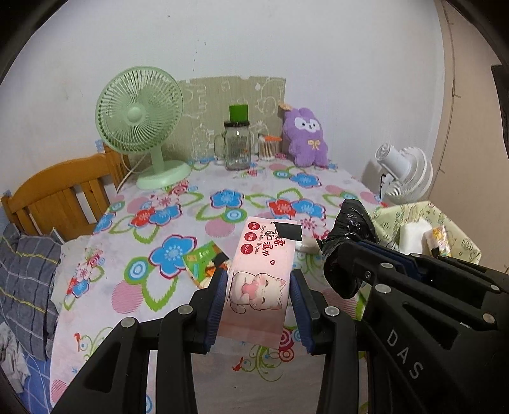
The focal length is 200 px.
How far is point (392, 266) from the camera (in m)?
0.082
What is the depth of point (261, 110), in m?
0.598
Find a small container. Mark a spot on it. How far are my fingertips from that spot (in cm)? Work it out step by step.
Where the fingertips would meet: pixel (256, 273), depth ≈ 13.1 cm
Small container: pixel (267, 144), depth ≈ 58.9 cm
Ahead = object depth − fingertip depth = 58.9 − 13.1 = 45.8 cm
Right of the fingertips ≈ 3.6 cm
Down from the fingertips ≈ -28.3 cm
Total distance = √(ahead² + right² + down²) = √(45.8² + 3.6² + (-28.3)²) = 54.0 cm
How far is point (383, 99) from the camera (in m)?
0.623
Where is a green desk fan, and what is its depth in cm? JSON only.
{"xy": [138, 111], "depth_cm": 31.4}
